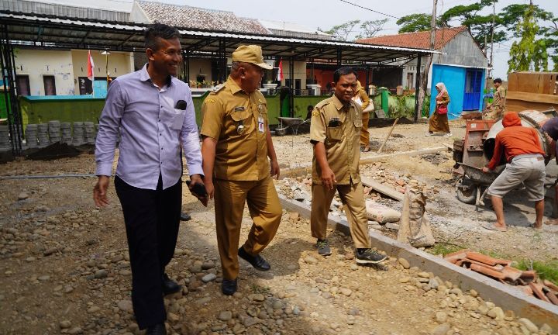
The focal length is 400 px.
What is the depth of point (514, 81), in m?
8.492
